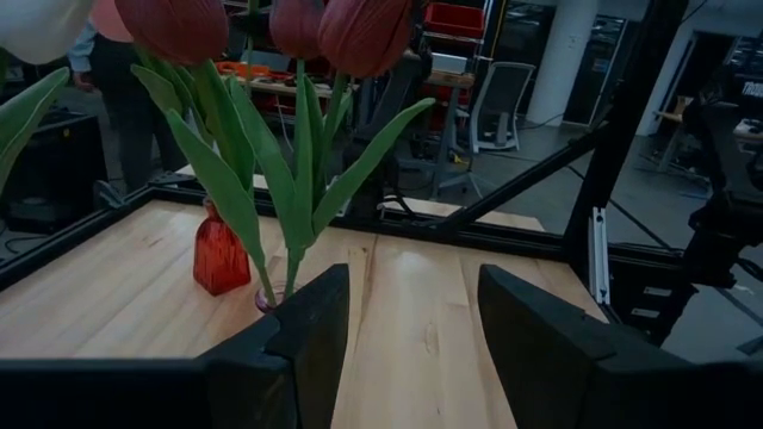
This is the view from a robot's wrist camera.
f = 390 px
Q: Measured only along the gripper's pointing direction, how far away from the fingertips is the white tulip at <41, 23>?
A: 1.6 in
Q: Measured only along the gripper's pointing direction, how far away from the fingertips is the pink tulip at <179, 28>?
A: 2.0 in
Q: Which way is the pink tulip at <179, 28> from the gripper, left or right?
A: left
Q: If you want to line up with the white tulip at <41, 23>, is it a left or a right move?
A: left
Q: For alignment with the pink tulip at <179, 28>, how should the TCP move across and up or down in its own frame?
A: 3.2 in to the left, 2.8 in up
